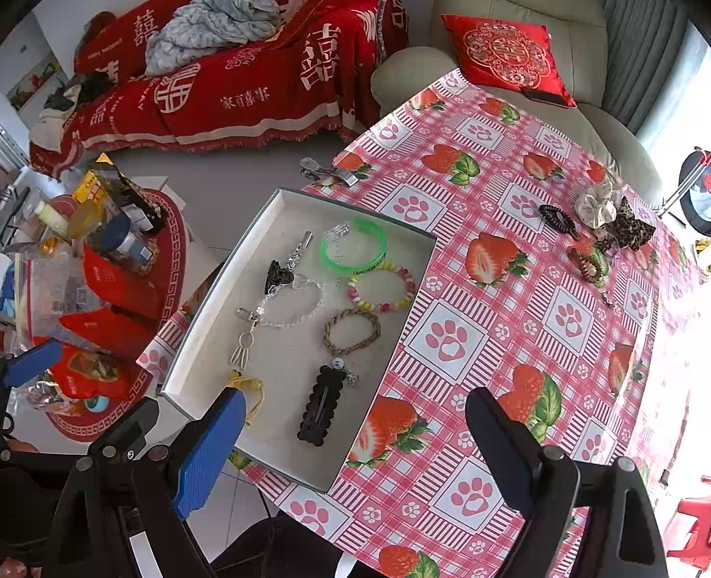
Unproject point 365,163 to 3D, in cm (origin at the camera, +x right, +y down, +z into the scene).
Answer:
(1.5, -19.1, 42.3)

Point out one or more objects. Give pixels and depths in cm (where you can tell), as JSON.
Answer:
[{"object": "black hair clip", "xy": [321, 406], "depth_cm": 27.9}, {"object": "black coil tie", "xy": [557, 219]}, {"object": "clear bead chain", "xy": [295, 302]}, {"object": "beaded bracelet", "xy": [382, 287]}, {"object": "braided bracelet", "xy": [353, 330]}, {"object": "green bangle", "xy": [354, 246]}]

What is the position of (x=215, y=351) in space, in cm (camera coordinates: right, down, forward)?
(-16.2, 7.0, 31.0)

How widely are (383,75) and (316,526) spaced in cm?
94.9

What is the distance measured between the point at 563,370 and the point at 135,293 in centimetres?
74.0

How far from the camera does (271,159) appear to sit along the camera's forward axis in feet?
3.814

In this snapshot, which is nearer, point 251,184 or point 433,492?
point 433,492

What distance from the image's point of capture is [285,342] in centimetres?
30.9

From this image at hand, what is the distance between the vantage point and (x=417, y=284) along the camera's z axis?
32.5 cm

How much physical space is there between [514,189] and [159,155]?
5.652 ft

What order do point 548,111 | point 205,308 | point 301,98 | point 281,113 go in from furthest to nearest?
point 281,113 > point 301,98 > point 548,111 > point 205,308

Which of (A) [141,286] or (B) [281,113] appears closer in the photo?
(A) [141,286]

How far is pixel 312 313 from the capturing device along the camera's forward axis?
0.319 m

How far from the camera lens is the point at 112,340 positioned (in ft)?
1.343

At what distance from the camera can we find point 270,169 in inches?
44.87

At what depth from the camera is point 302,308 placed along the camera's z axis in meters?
0.324

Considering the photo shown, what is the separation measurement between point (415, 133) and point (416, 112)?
2.40 inches

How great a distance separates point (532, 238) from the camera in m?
0.355
